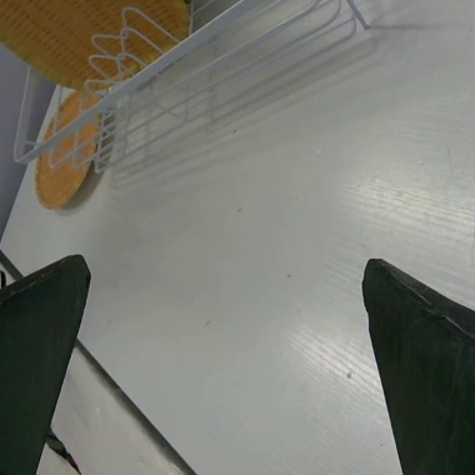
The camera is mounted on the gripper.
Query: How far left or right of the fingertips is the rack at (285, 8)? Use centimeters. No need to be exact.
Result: 4 centimeters right to line up with the rack at (285, 8).
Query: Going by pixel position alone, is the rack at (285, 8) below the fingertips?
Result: No.
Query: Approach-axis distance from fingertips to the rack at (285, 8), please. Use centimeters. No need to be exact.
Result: The rack at (285, 8): 35 centimeters.
